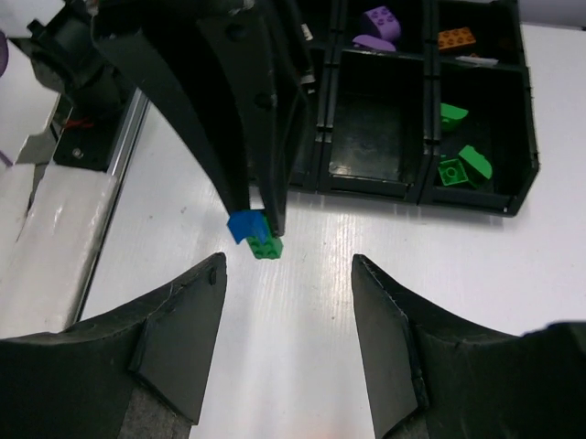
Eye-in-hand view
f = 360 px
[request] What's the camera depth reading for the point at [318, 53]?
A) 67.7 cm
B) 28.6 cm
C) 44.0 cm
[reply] C)
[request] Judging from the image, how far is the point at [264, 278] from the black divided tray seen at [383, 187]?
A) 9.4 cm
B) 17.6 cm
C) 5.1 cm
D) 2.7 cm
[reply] B)
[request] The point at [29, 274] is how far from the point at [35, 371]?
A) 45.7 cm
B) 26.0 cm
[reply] A)
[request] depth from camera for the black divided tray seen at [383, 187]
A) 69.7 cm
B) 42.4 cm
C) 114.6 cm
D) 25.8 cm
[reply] B)
